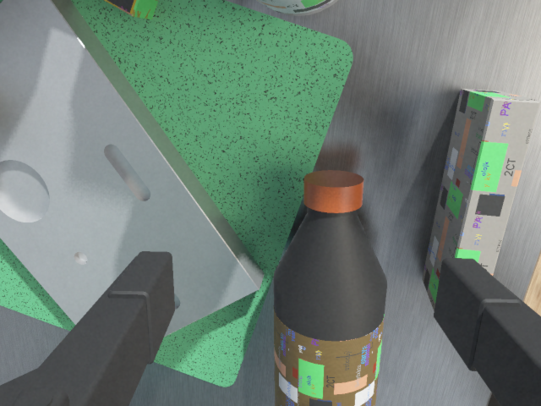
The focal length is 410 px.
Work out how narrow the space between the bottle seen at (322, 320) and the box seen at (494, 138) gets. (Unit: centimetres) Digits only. 2.6
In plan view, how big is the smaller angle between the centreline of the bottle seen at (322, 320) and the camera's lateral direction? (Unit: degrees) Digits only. 89
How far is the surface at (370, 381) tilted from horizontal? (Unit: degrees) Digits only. 54
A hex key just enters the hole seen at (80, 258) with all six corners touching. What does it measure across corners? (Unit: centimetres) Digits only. 0.9
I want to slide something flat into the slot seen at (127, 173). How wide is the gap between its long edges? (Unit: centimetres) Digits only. 1.0
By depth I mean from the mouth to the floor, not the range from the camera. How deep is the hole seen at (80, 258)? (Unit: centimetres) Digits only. 0.4
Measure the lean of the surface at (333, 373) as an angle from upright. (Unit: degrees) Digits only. 83
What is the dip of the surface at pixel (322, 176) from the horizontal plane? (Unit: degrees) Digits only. 90
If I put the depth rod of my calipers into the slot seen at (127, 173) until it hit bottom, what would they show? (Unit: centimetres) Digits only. 0.4
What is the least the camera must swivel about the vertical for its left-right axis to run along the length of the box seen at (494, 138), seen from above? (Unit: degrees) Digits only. 87
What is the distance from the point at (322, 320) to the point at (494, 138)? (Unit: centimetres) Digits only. 11.4
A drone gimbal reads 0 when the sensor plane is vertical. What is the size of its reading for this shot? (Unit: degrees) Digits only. 68
